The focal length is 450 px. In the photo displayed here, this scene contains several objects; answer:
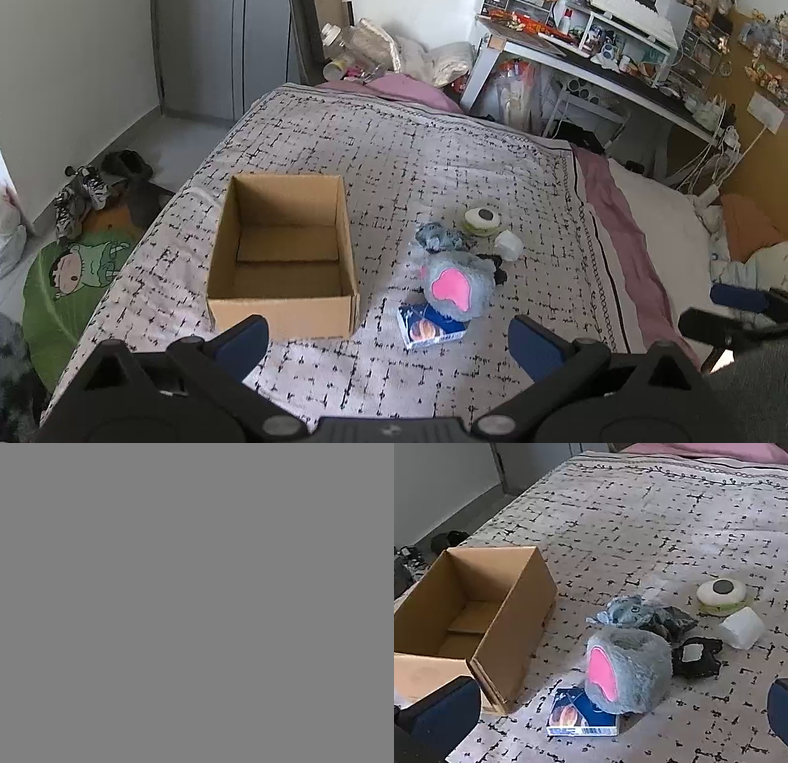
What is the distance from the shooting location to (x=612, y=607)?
1.652 feet

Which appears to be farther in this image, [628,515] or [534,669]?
[628,515]

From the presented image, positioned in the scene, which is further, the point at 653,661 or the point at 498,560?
the point at 498,560

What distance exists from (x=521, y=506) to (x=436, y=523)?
3.639ft

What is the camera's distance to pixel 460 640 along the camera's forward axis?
608mm

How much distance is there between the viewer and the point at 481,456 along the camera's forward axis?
1.943 metres

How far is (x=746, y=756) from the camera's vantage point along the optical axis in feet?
1.250

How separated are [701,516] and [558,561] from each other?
0.823 ft

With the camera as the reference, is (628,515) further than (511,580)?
Yes

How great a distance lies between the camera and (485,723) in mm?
497

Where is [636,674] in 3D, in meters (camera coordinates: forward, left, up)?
(0.406, -0.041, -0.066)

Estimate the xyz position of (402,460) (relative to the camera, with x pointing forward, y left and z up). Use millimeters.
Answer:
(1609, 761, 556)

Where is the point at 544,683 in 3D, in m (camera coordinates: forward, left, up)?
(0.521, 0.055, -0.094)

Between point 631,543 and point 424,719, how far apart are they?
624 mm

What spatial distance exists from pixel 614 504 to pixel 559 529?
0.375 ft

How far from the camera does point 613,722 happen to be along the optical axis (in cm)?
42.3

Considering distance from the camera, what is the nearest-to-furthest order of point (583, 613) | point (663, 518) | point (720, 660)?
point (720, 660)
point (583, 613)
point (663, 518)

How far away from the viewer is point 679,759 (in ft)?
1.291

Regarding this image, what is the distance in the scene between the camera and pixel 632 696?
409mm

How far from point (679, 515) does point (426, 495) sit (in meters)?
1.355

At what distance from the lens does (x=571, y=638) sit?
0.567 m

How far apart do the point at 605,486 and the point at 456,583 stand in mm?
369

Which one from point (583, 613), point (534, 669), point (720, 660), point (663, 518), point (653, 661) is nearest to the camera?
point (653, 661)
